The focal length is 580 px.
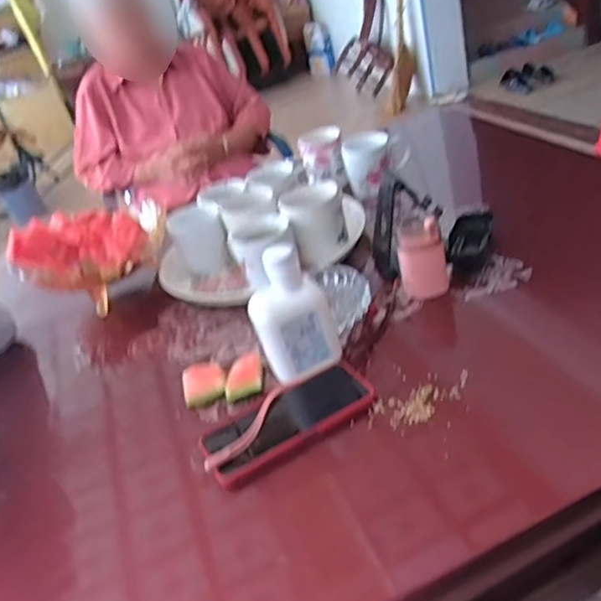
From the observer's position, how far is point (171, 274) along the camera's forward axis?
0.85 metres

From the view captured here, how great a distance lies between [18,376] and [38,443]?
0.10 metres

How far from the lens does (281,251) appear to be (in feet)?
1.82

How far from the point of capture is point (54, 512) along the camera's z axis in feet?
2.85

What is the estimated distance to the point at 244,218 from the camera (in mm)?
796

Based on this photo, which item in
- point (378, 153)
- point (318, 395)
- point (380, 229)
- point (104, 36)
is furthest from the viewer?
point (104, 36)

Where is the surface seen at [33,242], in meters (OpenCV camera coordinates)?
(-0.359, -0.074, 0.856)

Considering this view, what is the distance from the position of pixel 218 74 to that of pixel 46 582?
4.426 ft

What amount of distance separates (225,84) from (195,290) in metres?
1.10

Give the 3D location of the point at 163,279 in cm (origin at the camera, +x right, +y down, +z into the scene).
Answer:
(-18.4, -2.6, 83.9)

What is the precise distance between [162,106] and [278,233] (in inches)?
42.50

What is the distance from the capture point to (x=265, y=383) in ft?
2.02

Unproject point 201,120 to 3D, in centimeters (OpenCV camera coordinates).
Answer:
(-25.9, -48.6, 168.6)

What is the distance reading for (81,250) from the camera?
2.797 feet

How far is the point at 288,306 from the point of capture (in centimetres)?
55.9

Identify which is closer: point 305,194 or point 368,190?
point 305,194

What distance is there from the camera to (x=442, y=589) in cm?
40.0

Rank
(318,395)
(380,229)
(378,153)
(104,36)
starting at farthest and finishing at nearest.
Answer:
1. (104,36)
2. (378,153)
3. (380,229)
4. (318,395)

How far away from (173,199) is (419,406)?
129.5 cm

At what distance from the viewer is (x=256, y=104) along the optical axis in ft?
5.80

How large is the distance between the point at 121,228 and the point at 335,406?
0.40m

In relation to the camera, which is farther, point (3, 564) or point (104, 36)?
point (104, 36)
